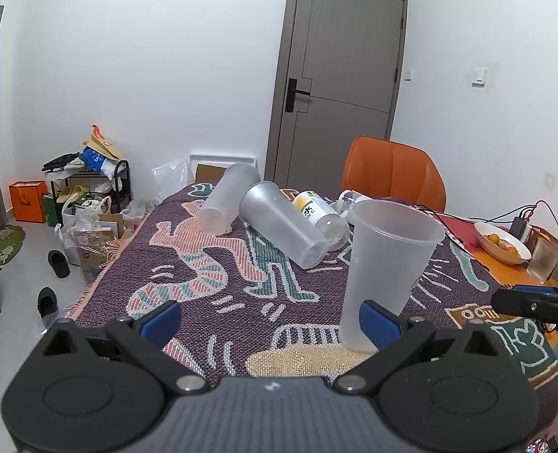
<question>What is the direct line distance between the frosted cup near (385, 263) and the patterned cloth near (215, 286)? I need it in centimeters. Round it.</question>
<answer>21 centimeters</answer>
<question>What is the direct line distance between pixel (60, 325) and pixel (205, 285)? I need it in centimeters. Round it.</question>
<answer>26 centimeters</answer>
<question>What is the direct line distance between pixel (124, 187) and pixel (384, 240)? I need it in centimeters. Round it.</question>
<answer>193 centimeters</answer>
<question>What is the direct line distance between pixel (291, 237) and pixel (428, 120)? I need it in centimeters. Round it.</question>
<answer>139 centimeters</answer>
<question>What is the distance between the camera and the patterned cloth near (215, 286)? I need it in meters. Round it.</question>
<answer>0.33 meters</answer>
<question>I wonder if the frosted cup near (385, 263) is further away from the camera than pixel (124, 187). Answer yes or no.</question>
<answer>no</answer>
